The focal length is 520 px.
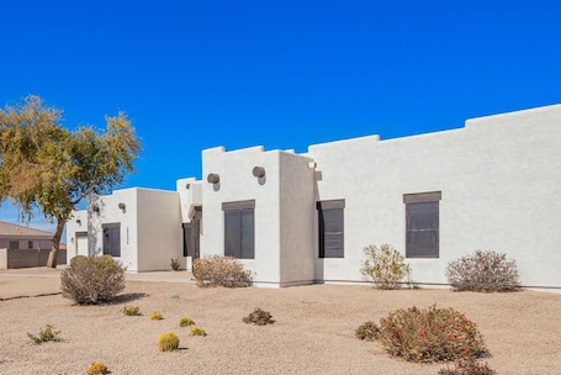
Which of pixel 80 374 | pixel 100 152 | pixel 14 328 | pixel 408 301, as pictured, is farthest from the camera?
pixel 100 152

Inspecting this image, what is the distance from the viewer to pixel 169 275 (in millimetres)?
22053

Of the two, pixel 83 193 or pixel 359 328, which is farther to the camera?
pixel 83 193

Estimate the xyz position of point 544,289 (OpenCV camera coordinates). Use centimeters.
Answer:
(708, 274, 1349)

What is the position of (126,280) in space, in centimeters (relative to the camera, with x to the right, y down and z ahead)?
(-571, 346, 1984)

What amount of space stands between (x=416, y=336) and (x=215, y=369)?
110 inches

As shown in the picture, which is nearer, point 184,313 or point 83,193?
point 184,313

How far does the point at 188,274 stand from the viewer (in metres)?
22.8

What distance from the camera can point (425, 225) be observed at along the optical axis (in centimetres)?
1572

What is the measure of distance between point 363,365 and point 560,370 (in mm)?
2547

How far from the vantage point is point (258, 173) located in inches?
674

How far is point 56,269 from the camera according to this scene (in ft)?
101

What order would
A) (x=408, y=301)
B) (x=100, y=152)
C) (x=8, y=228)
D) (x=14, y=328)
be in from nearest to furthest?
(x=14, y=328) → (x=408, y=301) → (x=100, y=152) → (x=8, y=228)

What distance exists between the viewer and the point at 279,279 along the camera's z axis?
1656 cm

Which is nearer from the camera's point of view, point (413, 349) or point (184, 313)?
point (413, 349)

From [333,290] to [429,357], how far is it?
343 inches

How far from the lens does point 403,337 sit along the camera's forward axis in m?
7.39

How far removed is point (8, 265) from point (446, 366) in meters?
33.5

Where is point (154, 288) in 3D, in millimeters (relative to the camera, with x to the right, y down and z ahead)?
(-4026, 3233, 17107)

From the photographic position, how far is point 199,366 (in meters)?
7.09

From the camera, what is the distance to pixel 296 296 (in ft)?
47.4

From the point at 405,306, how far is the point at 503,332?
322 centimetres

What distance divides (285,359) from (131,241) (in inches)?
740
